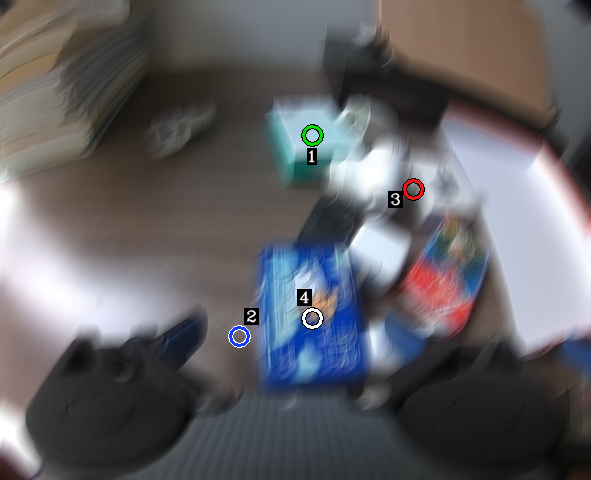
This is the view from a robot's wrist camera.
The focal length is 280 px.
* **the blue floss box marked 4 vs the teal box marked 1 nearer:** the blue floss box
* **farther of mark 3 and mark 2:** mark 3
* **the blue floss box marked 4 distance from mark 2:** 55 mm
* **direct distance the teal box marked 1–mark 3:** 111 mm
